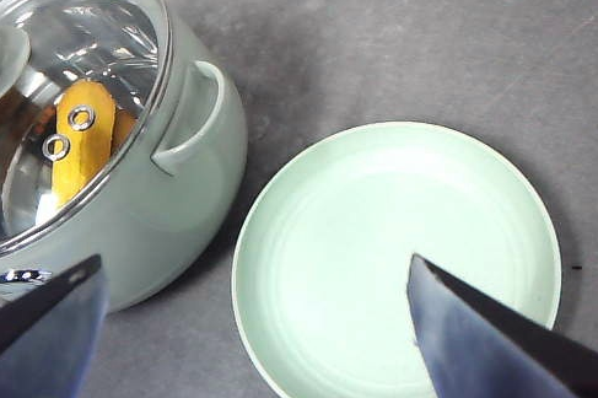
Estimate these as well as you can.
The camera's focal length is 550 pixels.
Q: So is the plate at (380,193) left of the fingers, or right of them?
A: Hmm, right.
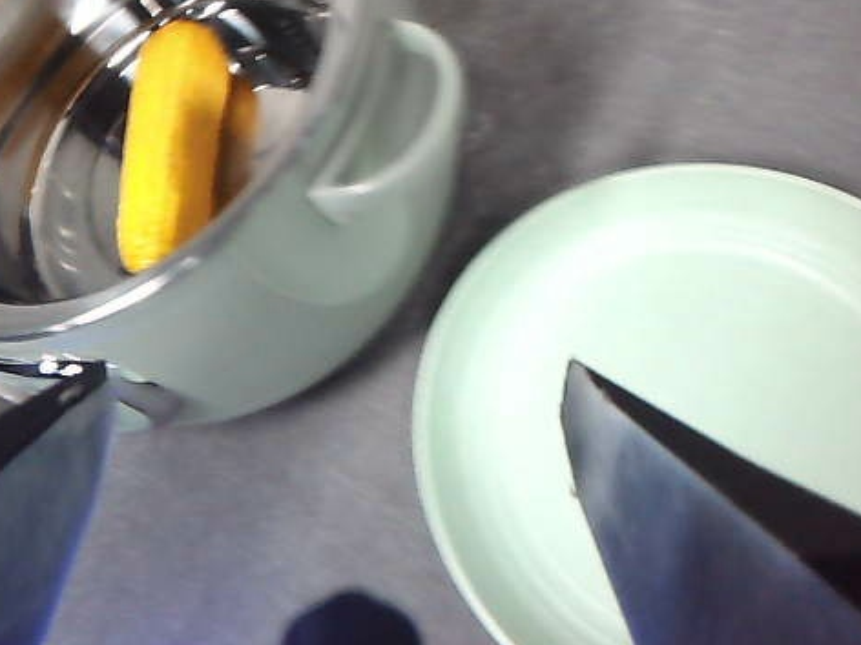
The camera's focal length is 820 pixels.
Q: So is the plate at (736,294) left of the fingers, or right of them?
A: Hmm, right.
